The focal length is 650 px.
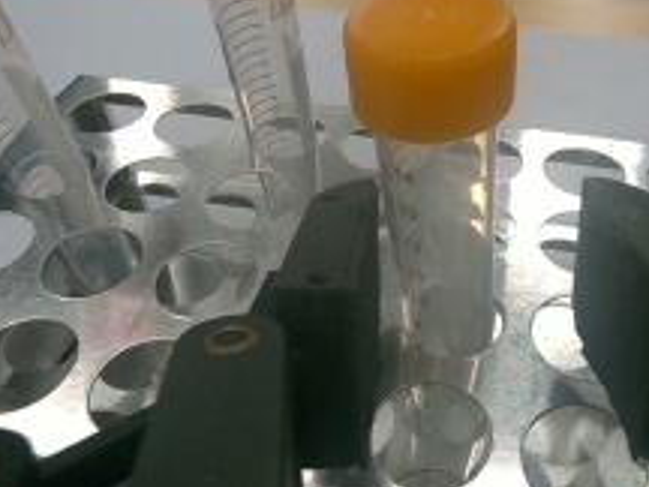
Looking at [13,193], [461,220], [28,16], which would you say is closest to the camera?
[461,220]

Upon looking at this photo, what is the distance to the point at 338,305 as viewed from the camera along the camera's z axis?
0.074 metres

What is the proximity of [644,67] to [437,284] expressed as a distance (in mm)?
268

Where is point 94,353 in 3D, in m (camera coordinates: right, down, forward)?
(-0.037, 0.018, 0.113)

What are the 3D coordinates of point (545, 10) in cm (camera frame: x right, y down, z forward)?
(13.6, -14.4, 38.6)

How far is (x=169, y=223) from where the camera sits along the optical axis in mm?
130

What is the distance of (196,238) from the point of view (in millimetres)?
124

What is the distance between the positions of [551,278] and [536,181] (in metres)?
0.031

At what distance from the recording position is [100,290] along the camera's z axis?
0.134 meters

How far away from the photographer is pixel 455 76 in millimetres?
70

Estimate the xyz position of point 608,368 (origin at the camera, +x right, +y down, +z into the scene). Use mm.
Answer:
(38, 17, 83)

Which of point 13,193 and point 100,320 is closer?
point 100,320

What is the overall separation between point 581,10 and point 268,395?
394 millimetres

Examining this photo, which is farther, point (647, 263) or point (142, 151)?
point (142, 151)

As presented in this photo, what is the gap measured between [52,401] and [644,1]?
417mm

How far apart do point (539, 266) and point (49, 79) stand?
0.283 meters

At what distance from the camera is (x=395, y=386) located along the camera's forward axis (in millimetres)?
97

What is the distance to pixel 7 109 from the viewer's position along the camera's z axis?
0.133m

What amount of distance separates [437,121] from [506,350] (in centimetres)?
4.2

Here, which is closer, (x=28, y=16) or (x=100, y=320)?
(x=100, y=320)

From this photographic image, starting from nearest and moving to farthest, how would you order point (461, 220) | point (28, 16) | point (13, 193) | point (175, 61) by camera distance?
point (461, 220)
point (13, 193)
point (175, 61)
point (28, 16)

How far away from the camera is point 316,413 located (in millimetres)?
75

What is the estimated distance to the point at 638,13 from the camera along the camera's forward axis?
0.378m
